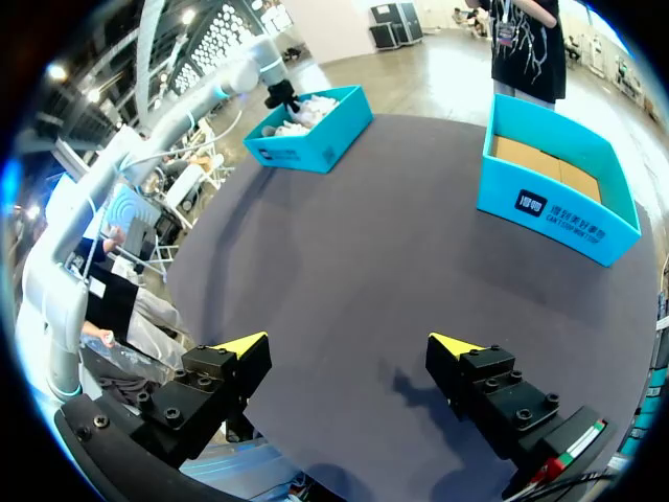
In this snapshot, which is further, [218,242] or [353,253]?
[218,242]

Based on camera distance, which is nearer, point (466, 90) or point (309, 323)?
point (309, 323)

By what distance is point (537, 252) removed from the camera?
30.8cm

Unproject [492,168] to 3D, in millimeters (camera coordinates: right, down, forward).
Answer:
(237, -146, 286)

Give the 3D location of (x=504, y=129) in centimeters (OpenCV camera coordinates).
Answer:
(42.3, -34.9, 41.2)

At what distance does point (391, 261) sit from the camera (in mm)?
415

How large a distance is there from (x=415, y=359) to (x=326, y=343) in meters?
0.165

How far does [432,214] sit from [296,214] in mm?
343

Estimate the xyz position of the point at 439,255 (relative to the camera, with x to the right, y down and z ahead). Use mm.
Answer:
(168, -3, 385)

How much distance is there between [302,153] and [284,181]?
0.443ft

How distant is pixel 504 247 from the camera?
34.2cm

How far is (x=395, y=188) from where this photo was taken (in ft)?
1.605

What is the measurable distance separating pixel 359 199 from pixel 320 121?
0.787 ft

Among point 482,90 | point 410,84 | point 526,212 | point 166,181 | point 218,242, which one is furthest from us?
point 166,181

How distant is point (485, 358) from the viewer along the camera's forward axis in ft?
0.229

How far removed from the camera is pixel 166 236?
2762 mm

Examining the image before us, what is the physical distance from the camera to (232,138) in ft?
11.459

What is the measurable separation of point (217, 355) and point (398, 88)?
10.603ft

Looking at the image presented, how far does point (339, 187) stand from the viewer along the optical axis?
1.821 ft

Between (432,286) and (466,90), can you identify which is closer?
(432,286)

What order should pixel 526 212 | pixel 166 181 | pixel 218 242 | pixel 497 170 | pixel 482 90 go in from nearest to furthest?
pixel 497 170, pixel 526 212, pixel 218 242, pixel 482 90, pixel 166 181

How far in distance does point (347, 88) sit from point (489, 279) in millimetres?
691

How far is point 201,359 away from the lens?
63mm
